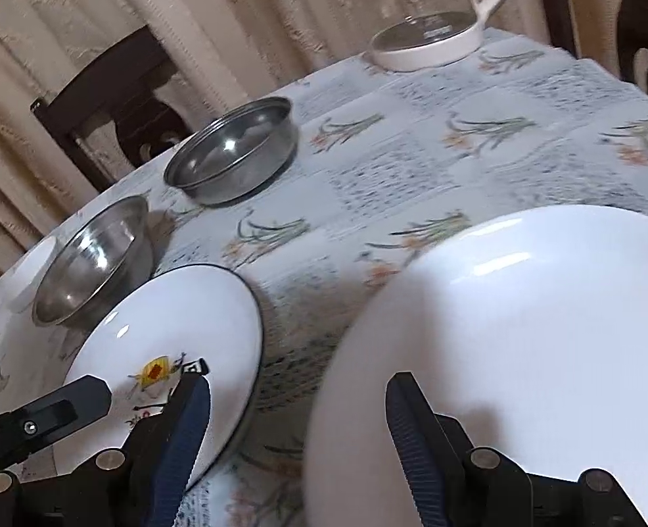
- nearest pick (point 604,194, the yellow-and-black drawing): Point 604,194
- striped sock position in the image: Not in this picture
